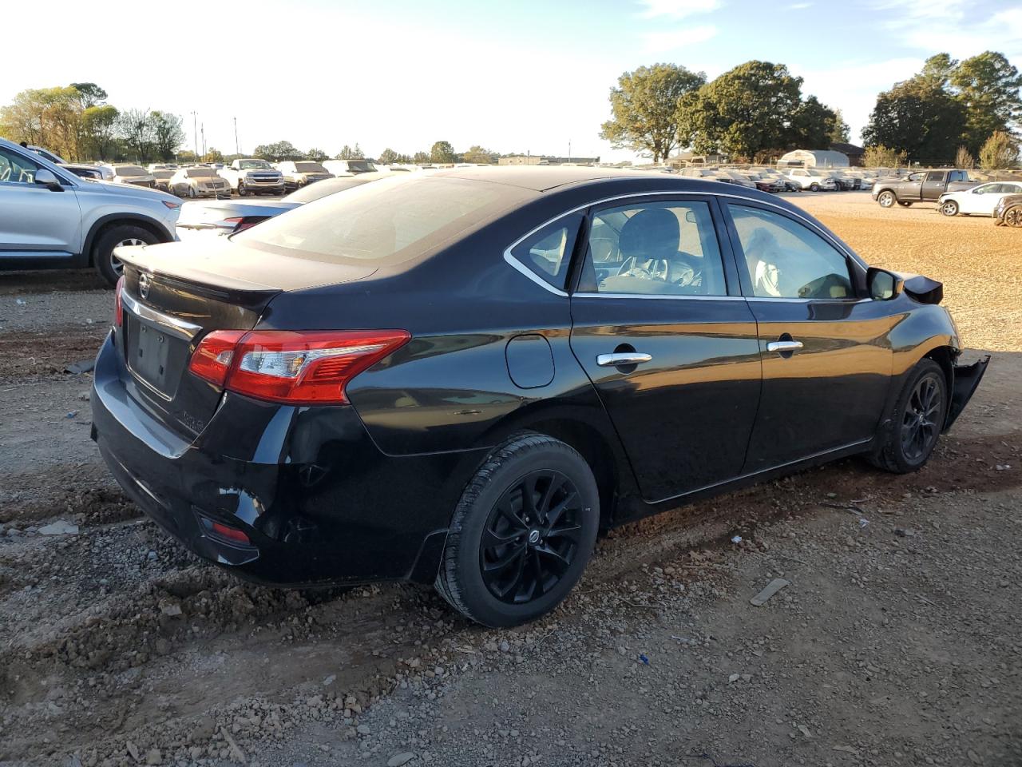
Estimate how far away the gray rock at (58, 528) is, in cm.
360.5
